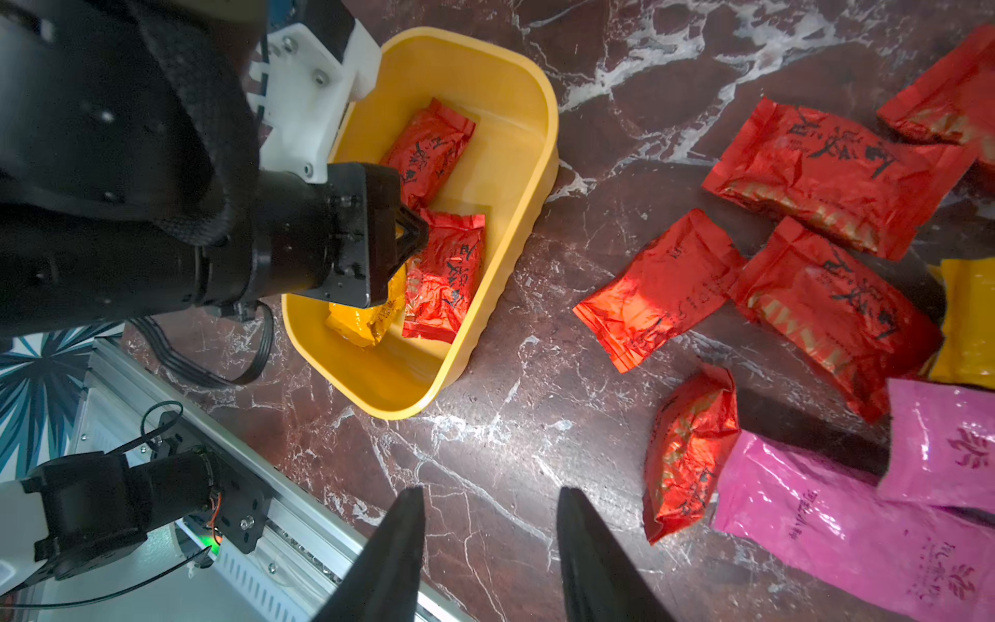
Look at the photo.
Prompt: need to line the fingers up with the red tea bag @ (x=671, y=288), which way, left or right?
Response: Right

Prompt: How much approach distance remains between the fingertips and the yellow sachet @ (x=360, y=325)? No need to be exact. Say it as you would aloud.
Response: One hundred eighty-five millimetres

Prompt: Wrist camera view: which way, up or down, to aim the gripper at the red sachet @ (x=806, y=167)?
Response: Up

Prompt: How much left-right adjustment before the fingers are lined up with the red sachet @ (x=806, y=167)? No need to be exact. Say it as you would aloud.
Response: Right by one hundred seventy-one millimetres

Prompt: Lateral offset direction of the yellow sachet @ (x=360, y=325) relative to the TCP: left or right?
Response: Left

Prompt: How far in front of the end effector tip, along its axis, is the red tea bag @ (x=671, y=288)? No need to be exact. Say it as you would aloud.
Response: One hundred thirty-seven millimetres

